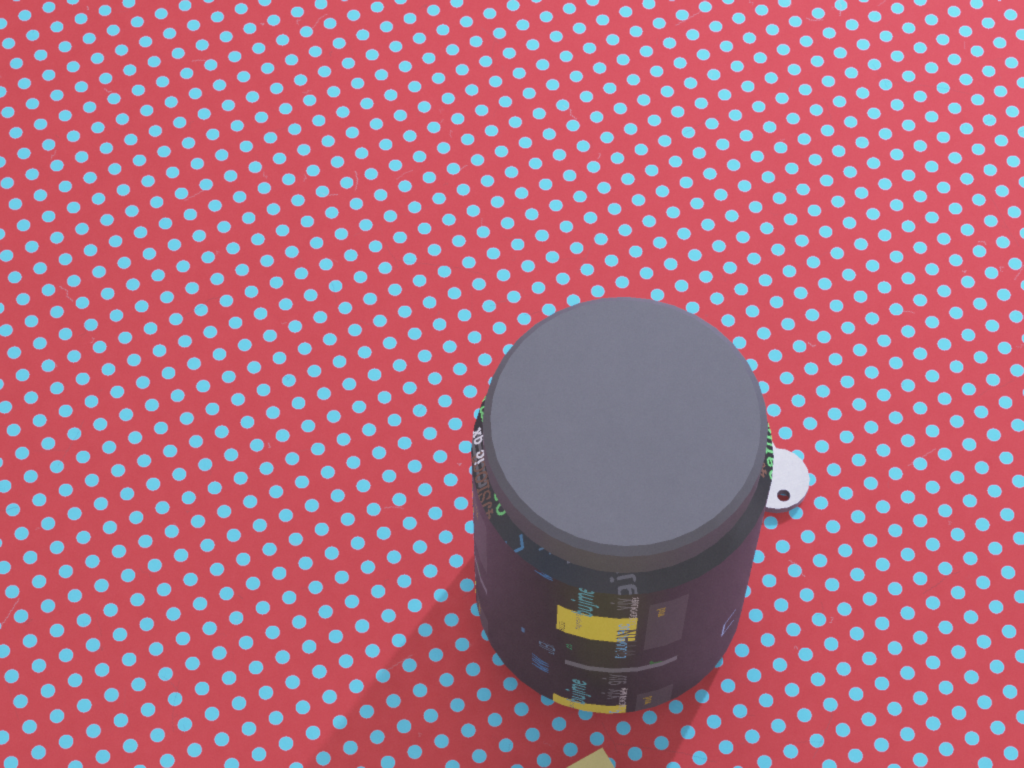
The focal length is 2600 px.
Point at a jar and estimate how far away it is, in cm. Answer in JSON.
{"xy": [617, 502], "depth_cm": 63.7}
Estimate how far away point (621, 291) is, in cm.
79.8
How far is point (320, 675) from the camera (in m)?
0.744
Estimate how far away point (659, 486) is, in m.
0.639
